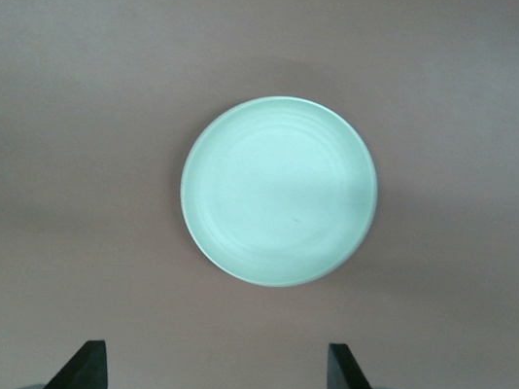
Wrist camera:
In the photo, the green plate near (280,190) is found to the right of the gripper.
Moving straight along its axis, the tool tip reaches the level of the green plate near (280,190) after 29.9cm.
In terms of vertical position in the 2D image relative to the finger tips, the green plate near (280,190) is further up.
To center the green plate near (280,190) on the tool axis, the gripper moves 5.6cm right and 5.5cm up.
